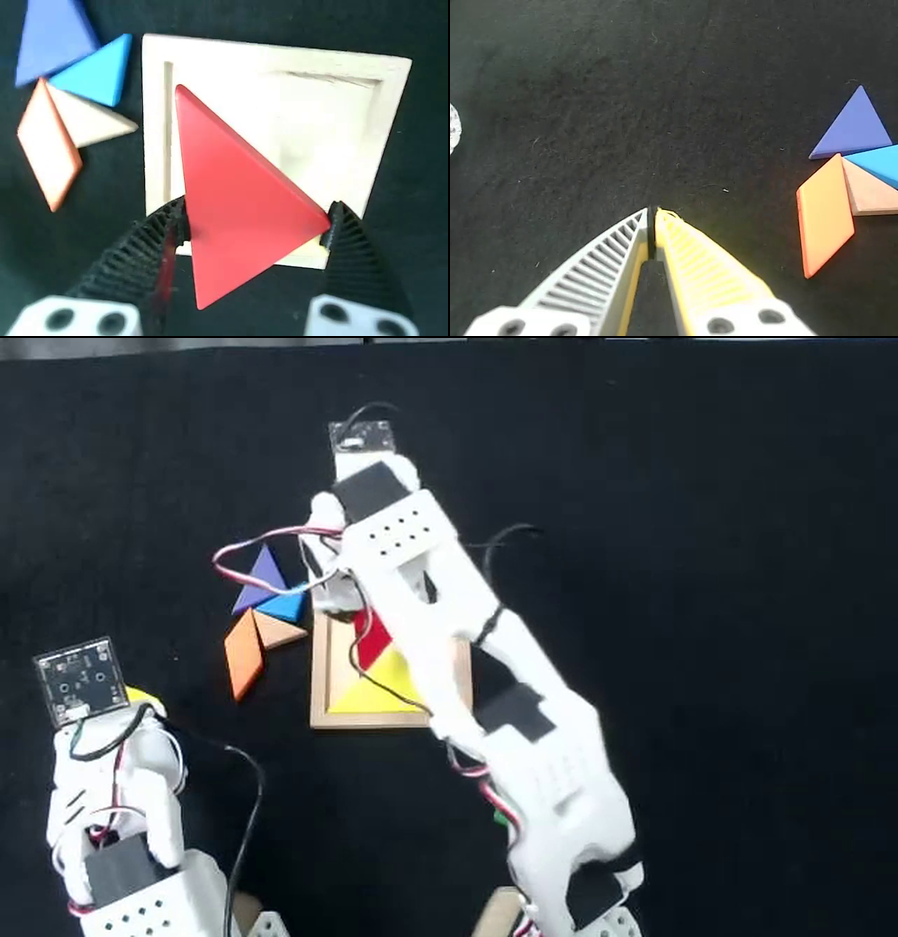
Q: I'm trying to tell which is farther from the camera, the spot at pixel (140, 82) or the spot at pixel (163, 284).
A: The spot at pixel (140, 82).
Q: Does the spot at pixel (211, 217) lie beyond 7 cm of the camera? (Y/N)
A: Y.
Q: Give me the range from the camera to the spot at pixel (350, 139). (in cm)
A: Roughly 16.7 cm.
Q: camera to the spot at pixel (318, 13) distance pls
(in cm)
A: Depth: 14.5 cm.
